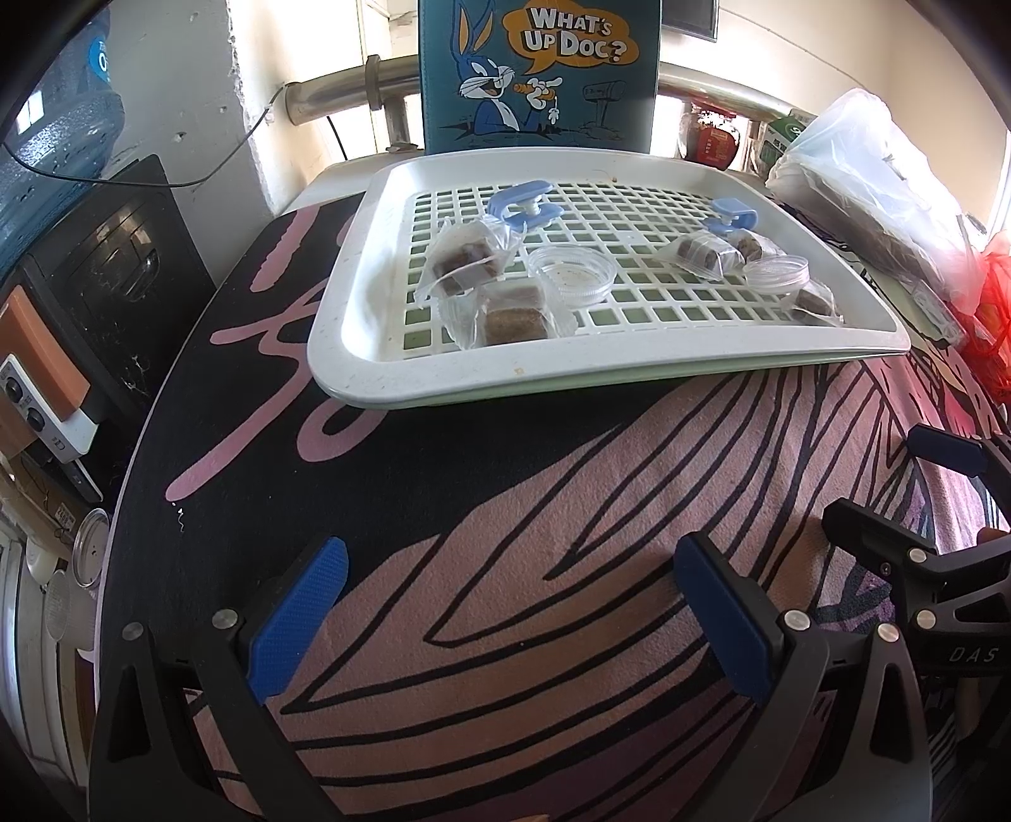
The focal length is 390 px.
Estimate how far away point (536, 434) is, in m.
0.139
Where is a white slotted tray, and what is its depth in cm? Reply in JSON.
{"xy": [377, 349], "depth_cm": 14.5}
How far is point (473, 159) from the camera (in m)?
0.253
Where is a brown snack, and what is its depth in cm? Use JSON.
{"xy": [507, 324], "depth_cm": 13.2}
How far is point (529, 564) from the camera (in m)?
0.111
